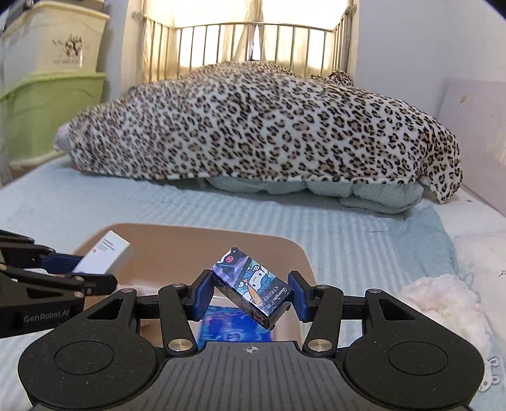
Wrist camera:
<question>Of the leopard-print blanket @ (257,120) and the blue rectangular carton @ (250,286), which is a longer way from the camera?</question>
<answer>leopard-print blanket</answer>
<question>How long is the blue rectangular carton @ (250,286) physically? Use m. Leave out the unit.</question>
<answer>0.05</answer>
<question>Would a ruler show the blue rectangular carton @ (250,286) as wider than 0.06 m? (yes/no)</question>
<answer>no</answer>
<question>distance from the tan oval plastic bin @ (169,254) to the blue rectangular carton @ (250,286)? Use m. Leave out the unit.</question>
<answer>0.25</answer>
